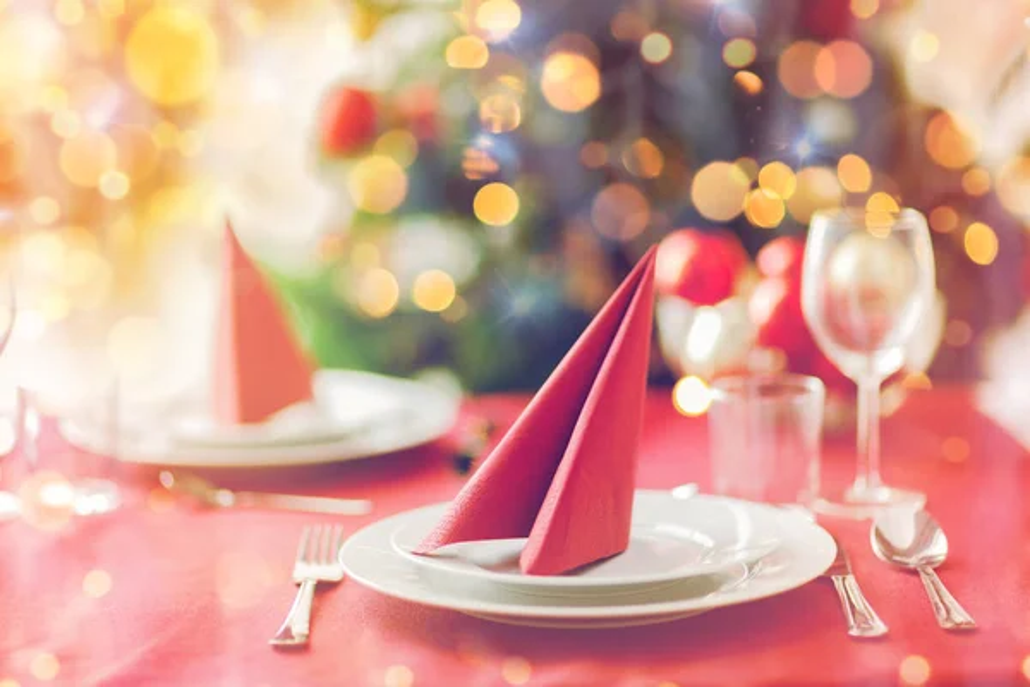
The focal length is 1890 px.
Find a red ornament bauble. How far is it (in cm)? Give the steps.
Location: (699, 265)
Edges: (654, 268), (745, 265)
Apparent span = sqrt((745 - 654)**2 + (268 - 265)**2) = 91 px
Real span ~ 7.5 cm
Depth = focal length * real span / apparent span = 1890 * 7.5 / 91 = 155.8 cm
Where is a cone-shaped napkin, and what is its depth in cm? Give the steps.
Location: (570, 449)
Edges: (519, 562), (653, 249)
Apparent span = sqrt((653 - 519)**2 + (562 - 249)**2) = 340 px
Real span ~ 18.6 cm
Depth = focal length * real span / apparent span = 1890 * 18.6 / 340 = 103.4 cm
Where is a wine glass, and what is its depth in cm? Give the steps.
Location: (867, 322)
Edges: (864, 514), (867, 215)
Apparent span = sqrt((867 - 864)**2 + (514 - 215)**2) = 299 px
Real span ~ 20.0 cm
Depth = focal length * real span / apparent span = 1890 * 20.0 / 299 = 126.4 cm
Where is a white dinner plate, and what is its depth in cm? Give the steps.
Location: (594, 612)
Edges: (351, 577), (824, 571)
Apparent span = sqrt((824 - 351)**2 + (577 - 571)**2) = 473 px
Real span ~ 25.0 cm
Depth = focal length * real span / apparent span = 1890 * 25.0 / 473 = 99.9 cm
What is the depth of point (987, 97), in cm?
196.7
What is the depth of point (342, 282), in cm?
198.8
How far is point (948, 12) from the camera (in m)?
1.95
